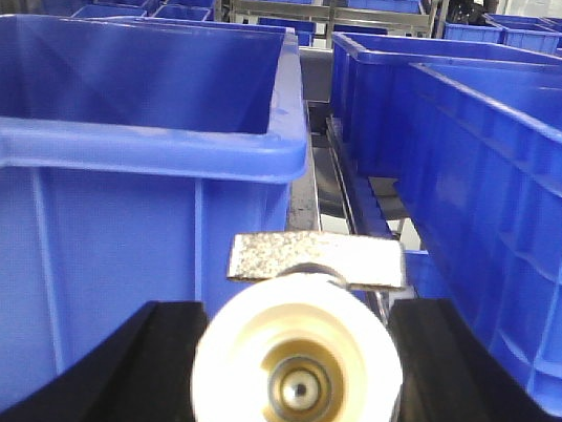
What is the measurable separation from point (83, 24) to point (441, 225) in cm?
47.0

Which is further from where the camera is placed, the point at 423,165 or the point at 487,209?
the point at 423,165

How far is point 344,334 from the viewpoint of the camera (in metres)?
0.094

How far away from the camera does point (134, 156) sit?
0.206 metres

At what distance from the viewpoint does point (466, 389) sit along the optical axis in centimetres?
7.8

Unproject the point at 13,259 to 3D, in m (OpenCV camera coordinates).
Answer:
(-0.120, 0.022, 0.236)

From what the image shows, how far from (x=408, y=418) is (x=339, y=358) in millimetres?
14

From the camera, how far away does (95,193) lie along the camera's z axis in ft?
0.731

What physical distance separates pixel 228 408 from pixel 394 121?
1.938 ft

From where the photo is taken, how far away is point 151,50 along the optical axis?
2.047 ft

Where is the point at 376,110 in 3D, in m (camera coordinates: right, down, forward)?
(0.119, -0.125, 0.637)

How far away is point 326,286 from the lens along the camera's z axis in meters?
0.098

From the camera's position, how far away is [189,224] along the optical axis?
9.04 inches

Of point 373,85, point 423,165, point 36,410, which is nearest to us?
point 36,410

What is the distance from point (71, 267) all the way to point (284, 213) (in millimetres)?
101

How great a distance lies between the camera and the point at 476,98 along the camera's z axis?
1.291 feet

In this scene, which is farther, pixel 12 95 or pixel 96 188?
pixel 12 95

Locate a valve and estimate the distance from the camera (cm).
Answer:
(296, 364), 9.3 cm
